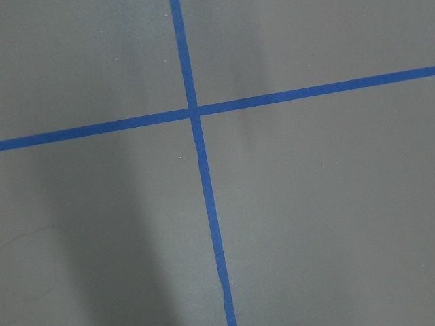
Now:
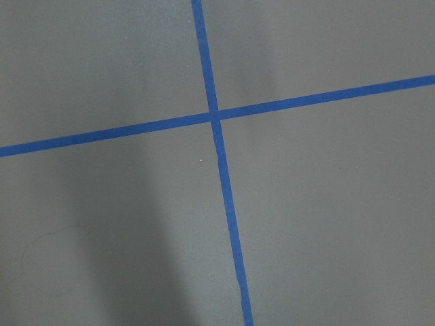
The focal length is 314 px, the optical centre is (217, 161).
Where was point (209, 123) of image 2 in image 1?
[188, 119]
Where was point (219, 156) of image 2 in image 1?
[199, 153]
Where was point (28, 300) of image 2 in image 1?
[4, 303]
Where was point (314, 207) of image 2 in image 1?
[296, 204]
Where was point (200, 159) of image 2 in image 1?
[180, 157]
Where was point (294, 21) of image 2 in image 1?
[274, 15]
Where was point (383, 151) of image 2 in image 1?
[365, 146]
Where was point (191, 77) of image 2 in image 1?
[169, 72]
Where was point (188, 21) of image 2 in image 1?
[165, 14]
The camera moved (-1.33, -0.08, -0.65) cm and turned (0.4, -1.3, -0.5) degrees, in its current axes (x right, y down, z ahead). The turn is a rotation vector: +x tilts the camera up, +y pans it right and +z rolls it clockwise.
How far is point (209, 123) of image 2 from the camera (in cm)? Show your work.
Same point in image 1: (188, 119)
Lens distortion: small
Without the rotation = (188, 119) rotated by (-0.4, 1.3, 0.5) degrees = (196, 121)
Shift in x = 196 - 209 = -13 px
Pixels from centre = 196 - 217 = -21 px
Depth = (focal length · move right - pixels from centre · move ahead) / shift = (314 · (-1.33) - (-21) · (-0.65)) / (-13) = (-417.62 - 13.65) / (-13) = -431.27 / (-13) = 33.2 cm
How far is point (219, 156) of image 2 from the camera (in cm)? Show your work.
Same point in image 1: (199, 153)
Lens distortion: small
Without the rotation = (199, 153) rotated by (-0.4, 1.3, 0.5) degrees = (206, 155)
Shift in x = 206 - 219 = -13 px
Pixels from centre = 206 - 217 = -11 px
Depth = (focal length · move right - pixels from centre · move ahead) / shift = (314 · (-1.33) - (-11) · (-0.65)) / (-13) = (-417.62 - 7.15) / (-13) = -424.77 / (-13) = 32.7 cm
